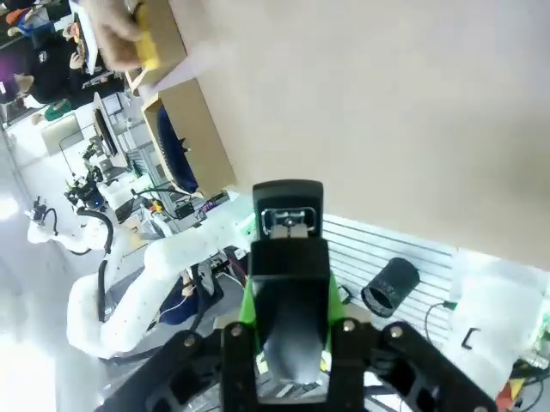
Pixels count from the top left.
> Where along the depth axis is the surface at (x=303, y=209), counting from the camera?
approximately 13.8 cm
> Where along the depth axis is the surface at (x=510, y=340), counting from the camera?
approximately 30.7 cm
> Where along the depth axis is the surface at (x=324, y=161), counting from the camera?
approximately 41.3 cm
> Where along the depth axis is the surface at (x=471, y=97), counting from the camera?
approximately 21.3 cm
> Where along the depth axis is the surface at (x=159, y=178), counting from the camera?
approximately 227.0 cm
